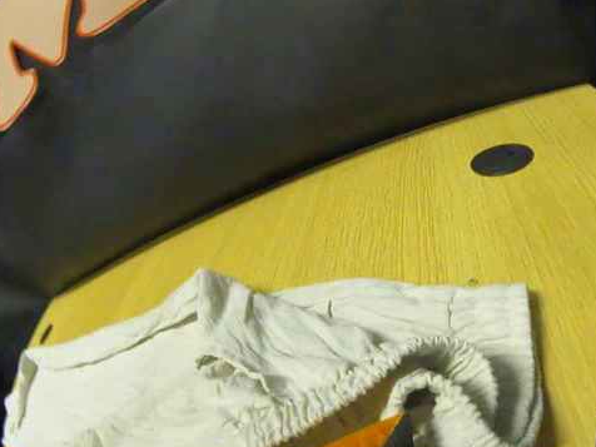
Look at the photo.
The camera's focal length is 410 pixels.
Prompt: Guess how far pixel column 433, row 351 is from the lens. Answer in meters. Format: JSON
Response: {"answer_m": 0.15}

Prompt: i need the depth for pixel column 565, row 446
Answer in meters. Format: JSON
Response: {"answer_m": 0.11}

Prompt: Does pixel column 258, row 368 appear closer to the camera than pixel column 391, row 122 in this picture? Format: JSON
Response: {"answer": true}

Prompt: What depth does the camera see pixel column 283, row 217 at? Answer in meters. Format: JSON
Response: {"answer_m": 0.43}

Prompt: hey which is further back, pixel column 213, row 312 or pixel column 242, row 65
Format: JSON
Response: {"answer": "pixel column 242, row 65"}

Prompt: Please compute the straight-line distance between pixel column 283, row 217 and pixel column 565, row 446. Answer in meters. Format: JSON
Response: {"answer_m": 0.35}

